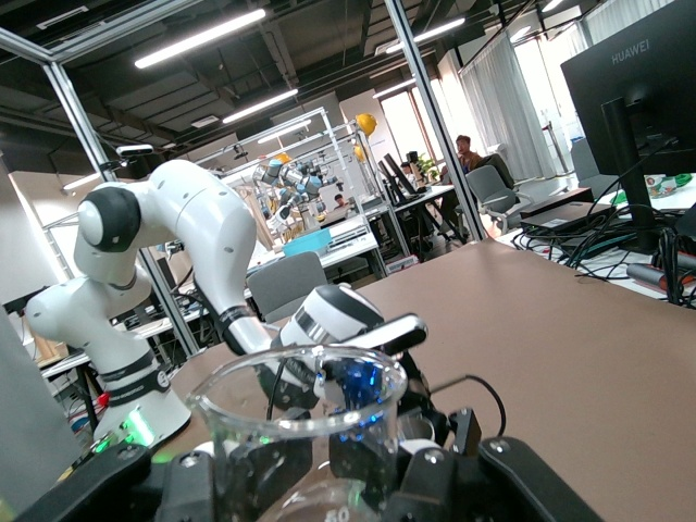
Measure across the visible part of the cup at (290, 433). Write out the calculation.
Real span ≈ 4.6 cm
Opposite edges: (211, 433), (397, 433)
Span in pixels = 397 - 211 = 186 px
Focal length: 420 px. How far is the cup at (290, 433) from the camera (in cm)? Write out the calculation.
Distance = focal length × real span / span in pixels = 420 × 4.6 / 186 = 10.4 cm
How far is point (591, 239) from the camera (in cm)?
94.7
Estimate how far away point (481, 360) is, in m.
0.727
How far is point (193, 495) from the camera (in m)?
0.096
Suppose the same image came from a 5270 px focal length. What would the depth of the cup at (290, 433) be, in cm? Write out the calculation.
Distance = focal length × real span / span in pixels = 5270 × 4.6 / 186 = 130.3 cm
